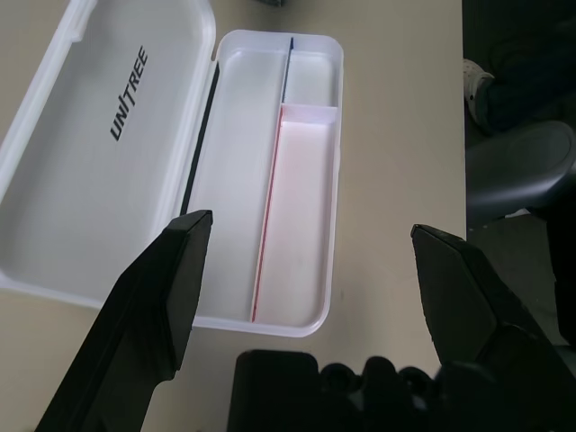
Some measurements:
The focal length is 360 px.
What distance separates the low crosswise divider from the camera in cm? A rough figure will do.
approximately 23cm
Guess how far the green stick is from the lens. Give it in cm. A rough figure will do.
not in the image
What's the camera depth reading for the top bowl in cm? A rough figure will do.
can't see any top bowl
